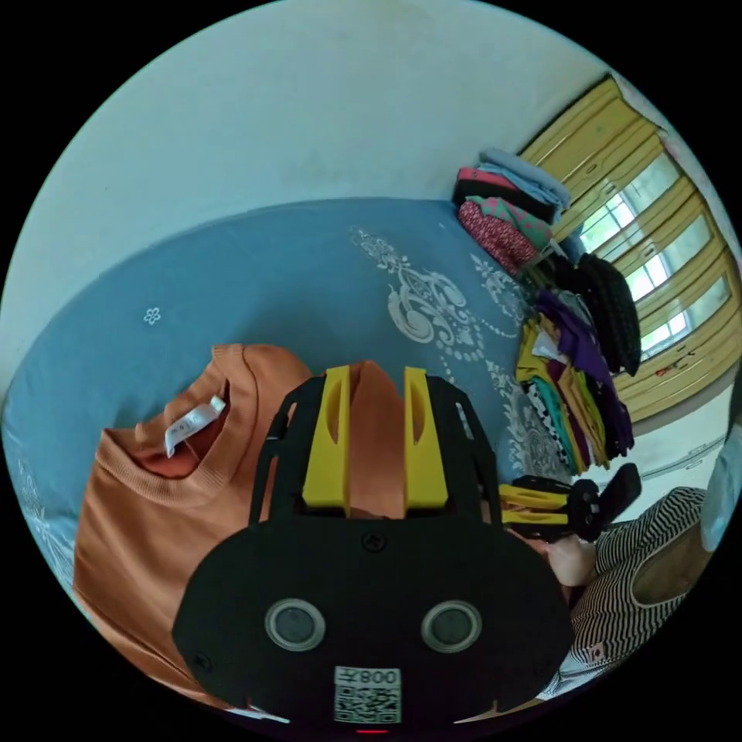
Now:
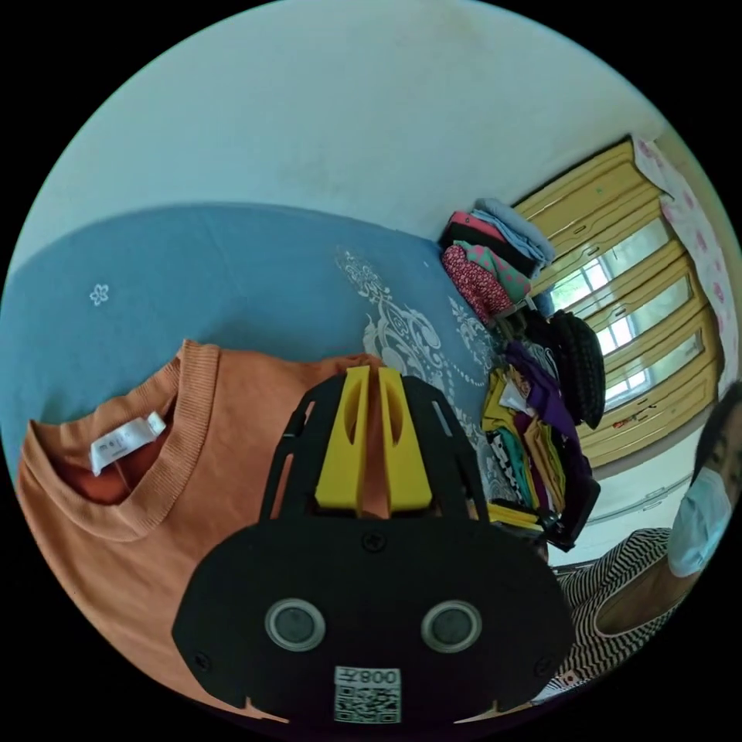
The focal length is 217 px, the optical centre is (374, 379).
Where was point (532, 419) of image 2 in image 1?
[565, 366]
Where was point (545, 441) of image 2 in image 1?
[580, 388]
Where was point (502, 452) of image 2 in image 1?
[538, 401]
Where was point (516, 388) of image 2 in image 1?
[549, 336]
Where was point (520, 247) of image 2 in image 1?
[534, 194]
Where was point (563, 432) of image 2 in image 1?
[597, 378]
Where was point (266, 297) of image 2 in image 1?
[295, 287]
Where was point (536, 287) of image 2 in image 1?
[560, 231]
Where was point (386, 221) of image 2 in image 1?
[392, 192]
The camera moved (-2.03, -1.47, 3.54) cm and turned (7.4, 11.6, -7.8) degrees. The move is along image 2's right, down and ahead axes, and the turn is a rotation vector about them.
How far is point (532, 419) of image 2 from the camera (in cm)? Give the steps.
Same point in image 1: (565, 366)
Lens distortion: too large to triangulate
Estimated depth ≈ 42.8 cm
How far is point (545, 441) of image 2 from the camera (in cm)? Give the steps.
Same point in image 1: (580, 388)
Lens distortion: too large to triangulate
Estimated depth ≈ 39.5 cm
